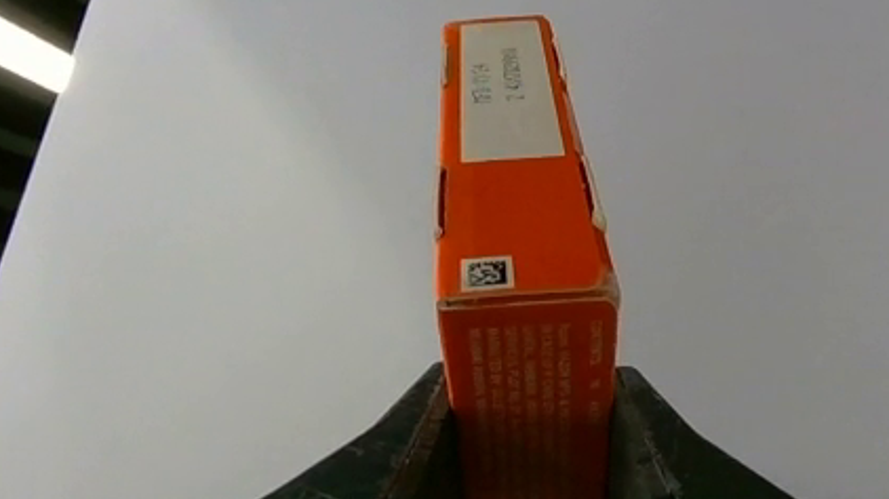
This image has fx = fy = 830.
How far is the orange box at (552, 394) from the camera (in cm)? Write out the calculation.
Real span: about 2.2 cm
Endpoints: (449, 394), (611, 394)
Span in pixels = 611 - 449 = 162 px
Distance from the camera = focal length * real span / span in pixels = 830 * 2.2 / 162 = 11.3 cm
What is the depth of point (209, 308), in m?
0.746
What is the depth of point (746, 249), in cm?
70.2
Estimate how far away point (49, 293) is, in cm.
76.5
